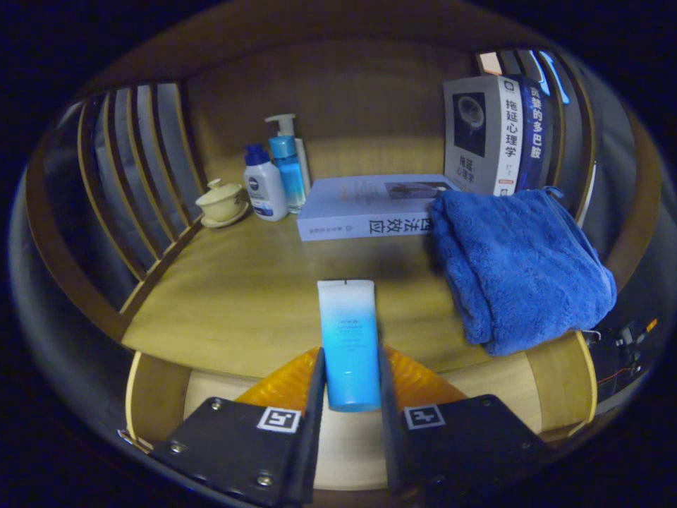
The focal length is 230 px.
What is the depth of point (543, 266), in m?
0.134
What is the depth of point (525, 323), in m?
0.116
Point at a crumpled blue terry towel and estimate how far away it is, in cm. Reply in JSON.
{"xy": [520, 268], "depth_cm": 13.5}
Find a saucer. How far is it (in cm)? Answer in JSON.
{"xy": [219, 224], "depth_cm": 33.2}
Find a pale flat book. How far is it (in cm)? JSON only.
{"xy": [364, 208], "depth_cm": 27.7}
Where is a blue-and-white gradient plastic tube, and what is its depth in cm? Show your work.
Location: (349, 346)
Endpoints: (323, 347), (377, 343)
Span in the image = sqrt((377 - 323)^2 + (347 - 343)^2) = 54 px
Actual span: about 3.2 cm
Distance = focal length * actual span / span in the image = 230 * 3.2 / 54 = 13.6 cm
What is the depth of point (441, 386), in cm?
8.6
